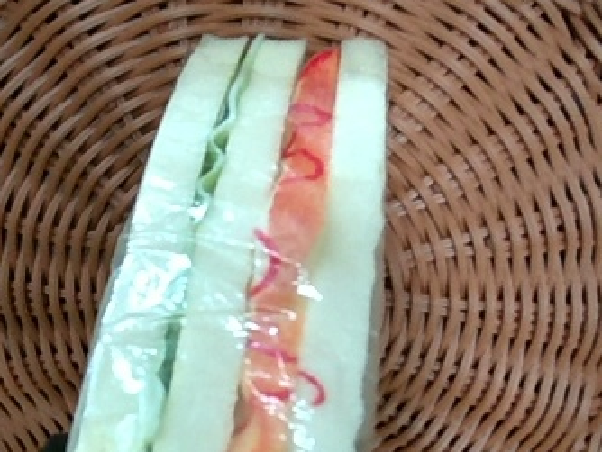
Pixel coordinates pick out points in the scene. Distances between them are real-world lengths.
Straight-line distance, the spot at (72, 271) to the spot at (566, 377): 14.7 centimetres.
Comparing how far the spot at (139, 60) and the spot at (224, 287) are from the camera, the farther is the spot at (139, 60).
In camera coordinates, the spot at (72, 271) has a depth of 20.1 centimetres.
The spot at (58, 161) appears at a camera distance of 19.7 centimetres.
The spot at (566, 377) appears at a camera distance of 20.6 centimetres.
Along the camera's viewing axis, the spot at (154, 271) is 13.3 centimetres out.
